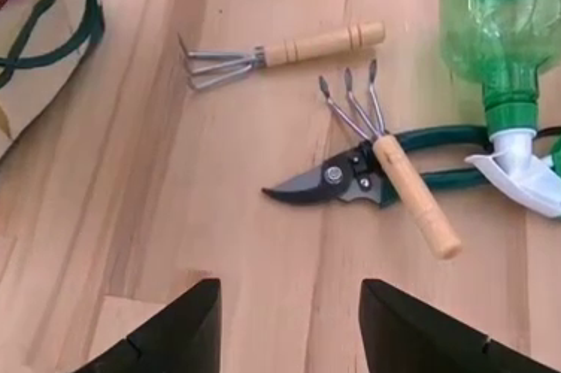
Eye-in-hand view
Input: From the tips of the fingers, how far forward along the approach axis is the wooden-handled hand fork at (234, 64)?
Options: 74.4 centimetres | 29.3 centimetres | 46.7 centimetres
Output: 29.3 centimetres
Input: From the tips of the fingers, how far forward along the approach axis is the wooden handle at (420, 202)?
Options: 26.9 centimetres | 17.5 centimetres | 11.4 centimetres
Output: 17.5 centimetres
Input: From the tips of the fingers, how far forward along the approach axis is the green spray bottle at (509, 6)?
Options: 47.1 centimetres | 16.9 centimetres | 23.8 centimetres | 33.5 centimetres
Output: 23.8 centimetres
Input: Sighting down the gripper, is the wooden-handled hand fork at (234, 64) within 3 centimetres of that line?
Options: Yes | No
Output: No
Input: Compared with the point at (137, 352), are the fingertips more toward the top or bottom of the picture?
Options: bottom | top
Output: top
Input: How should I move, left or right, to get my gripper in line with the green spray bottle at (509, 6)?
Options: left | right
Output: right
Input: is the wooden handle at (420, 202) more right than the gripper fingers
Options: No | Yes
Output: Yes
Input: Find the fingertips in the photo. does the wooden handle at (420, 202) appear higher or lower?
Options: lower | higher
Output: higher
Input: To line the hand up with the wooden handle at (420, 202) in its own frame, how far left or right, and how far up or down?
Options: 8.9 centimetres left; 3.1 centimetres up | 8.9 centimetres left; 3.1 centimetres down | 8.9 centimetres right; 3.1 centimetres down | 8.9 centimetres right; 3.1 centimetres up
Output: 8.9 centimetres right; 3.1 centimetres down
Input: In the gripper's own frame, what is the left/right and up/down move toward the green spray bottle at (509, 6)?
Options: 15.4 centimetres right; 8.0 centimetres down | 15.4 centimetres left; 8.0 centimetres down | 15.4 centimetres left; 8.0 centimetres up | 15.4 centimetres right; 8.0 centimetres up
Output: 15.4 centimetres right; 8.0 centimetres up
